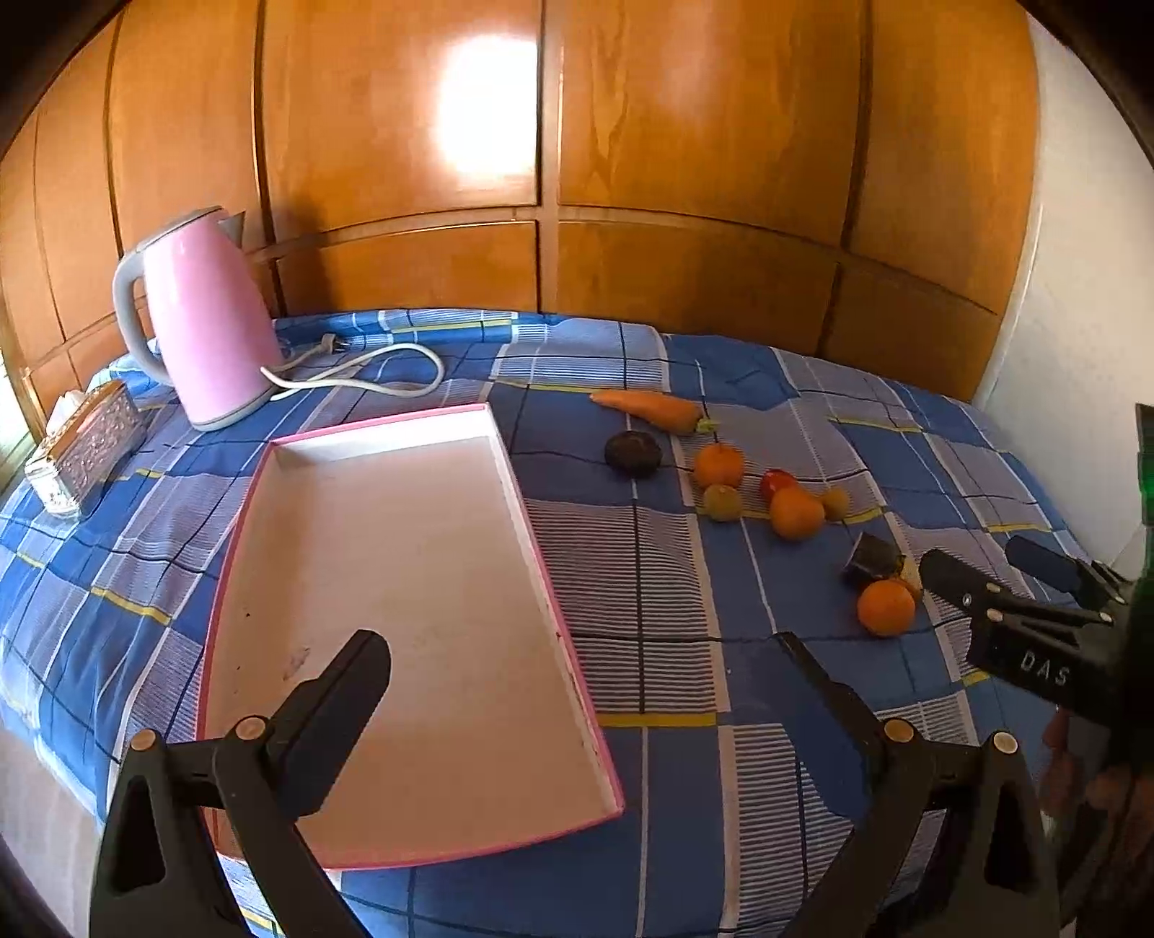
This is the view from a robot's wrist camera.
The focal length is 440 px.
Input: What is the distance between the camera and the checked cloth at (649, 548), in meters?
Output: approx. 0.273 meters
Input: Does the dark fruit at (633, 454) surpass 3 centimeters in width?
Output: yes
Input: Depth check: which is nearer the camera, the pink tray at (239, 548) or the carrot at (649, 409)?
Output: the pink tray
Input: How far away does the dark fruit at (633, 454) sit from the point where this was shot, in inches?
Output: approx. 12.6 inches
